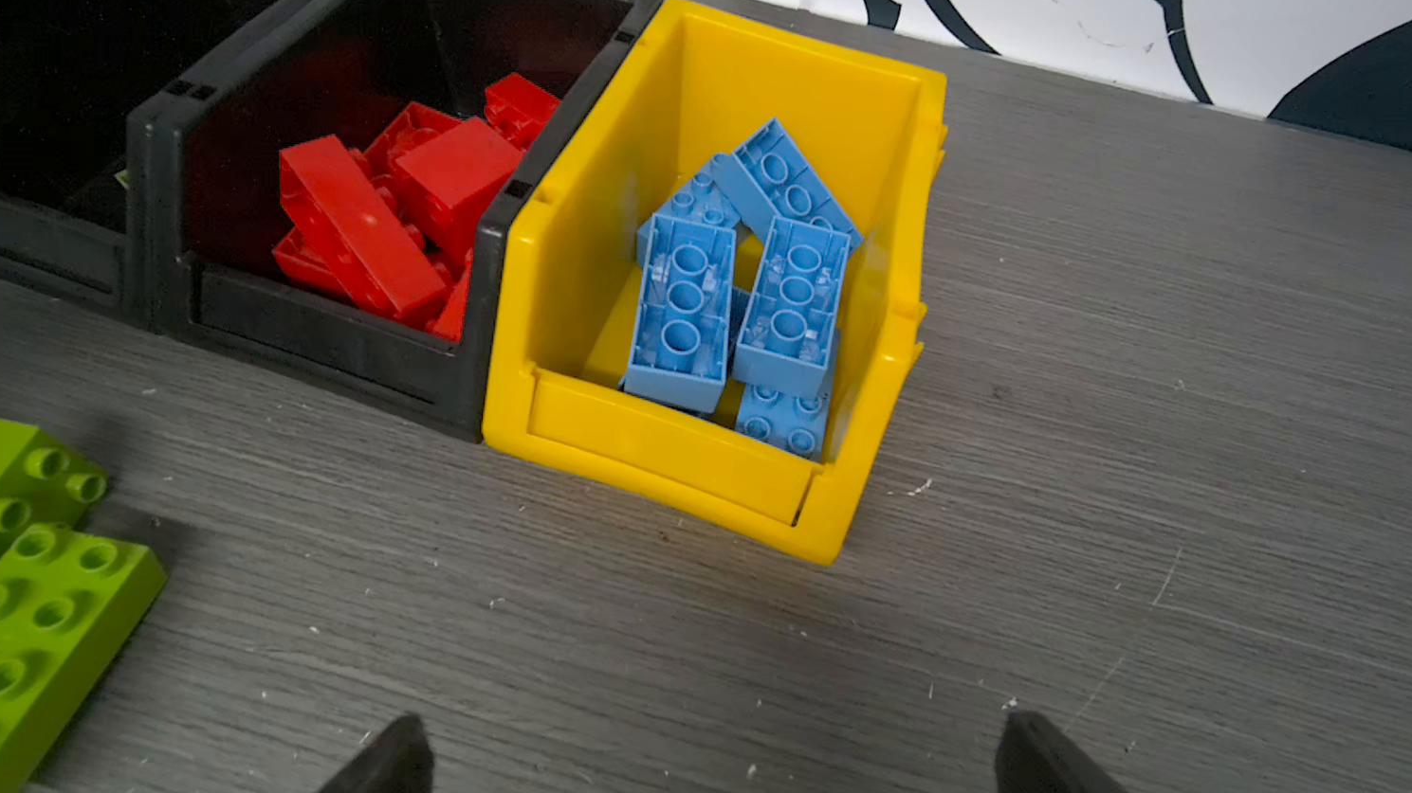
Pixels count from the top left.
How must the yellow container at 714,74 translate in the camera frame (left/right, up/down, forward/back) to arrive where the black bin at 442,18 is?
12.6 cm left; 3.5 cm up; 2.3 cm forward
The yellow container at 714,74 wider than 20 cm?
no
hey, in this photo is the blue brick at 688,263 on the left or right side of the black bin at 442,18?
right
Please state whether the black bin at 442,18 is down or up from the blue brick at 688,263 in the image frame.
up
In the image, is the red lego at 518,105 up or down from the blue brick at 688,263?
up
